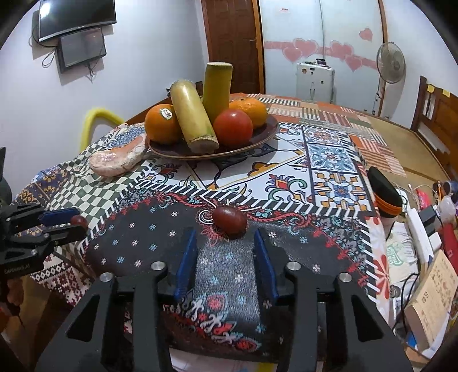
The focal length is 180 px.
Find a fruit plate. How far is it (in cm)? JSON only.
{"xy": [179, 150], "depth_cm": 23.0}
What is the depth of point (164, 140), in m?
0.23
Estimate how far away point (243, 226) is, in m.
0.14
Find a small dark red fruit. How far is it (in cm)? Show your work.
Pixel: (228, 219)
Edges: (213, 220), (246, 220)
Apparent size = 246 − 213 = 33 px
Physical size ≈ 2.6 cm
Distance = focal length × physical size / apparent size = 180 × 2.6 / 33 = 14.2 cm
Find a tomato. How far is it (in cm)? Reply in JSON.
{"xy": [232, 127], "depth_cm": 19.2}
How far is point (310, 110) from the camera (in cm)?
88.9
